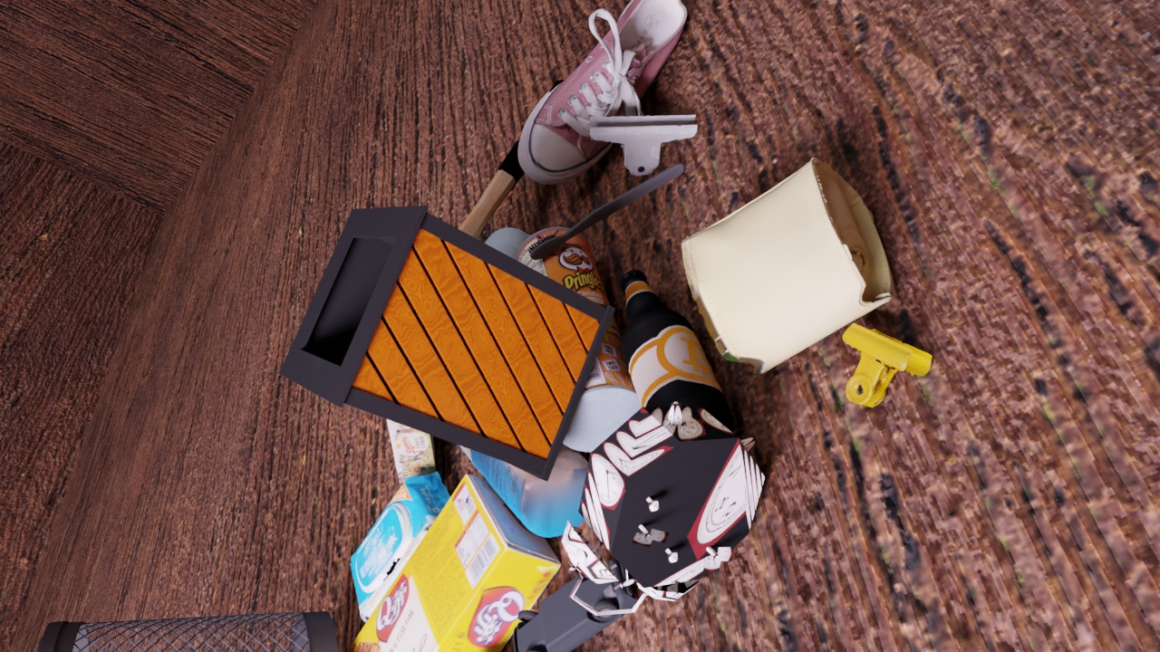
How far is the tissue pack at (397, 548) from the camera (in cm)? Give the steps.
Edge pixels: (439, 473), (356, 597)
True size parallel to the image plane ≈ 14.4 cm
Size in the image = √((439 − 356)² + (597 − 473)²) = 149 px
Focal length ≈ 830 px
Distance = focal length × true size / size in the image = 830 × 14.4 / 149 = 80.2 cm
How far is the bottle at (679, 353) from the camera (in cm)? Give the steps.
Edge pixels: (627, 273), (731, 431)
True size parallel to the image plane ≈ 14.8 cm
Size in the image = √((731 − 627)² + (431 − 273)²) = 189 px
Distance = focal length × true size / size in the image = 830 × 14.8 / 189 = 65.0 cm
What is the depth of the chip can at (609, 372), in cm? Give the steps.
Edge pixels: (549, 227), (603, 441)
True size parallel to the image plane ≈ 19.5 cm
Size in the image = √((603 − 549)² + (441 − 227)²) = 221 px
Distance = focal length × true size / size in the image = 830 × 19.5 / 221 = 73.2 cm
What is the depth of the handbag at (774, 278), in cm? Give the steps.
Edge pixels: (699, 313), (871, 214)
True size parallel to the image plane ≈ 13.8 cm
Size in the image = √((871 − 699)² + (313 − 214)²) = 198 px
Distance = focal length × true size / size in the image = 830 × 13.8 / 198 = 57.8 cm
